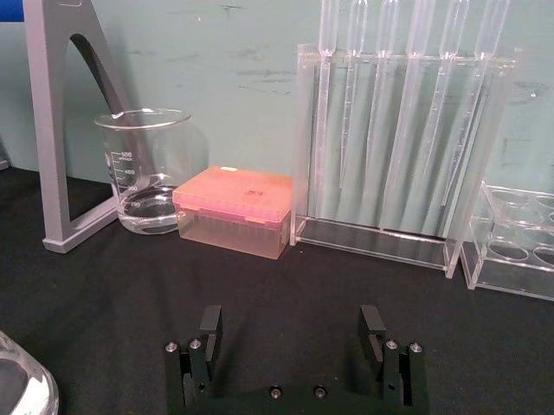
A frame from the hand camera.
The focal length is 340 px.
closest to lens, point (182, 64) or point (90, 392): point (90, 392)
point (115, 336) depth (m): 0.244
distance camera to point (407, 123) (m): 0.325
measured depth of point (299, 371) (m): 0.220
camera range to point (90, 27) (m): 0.324
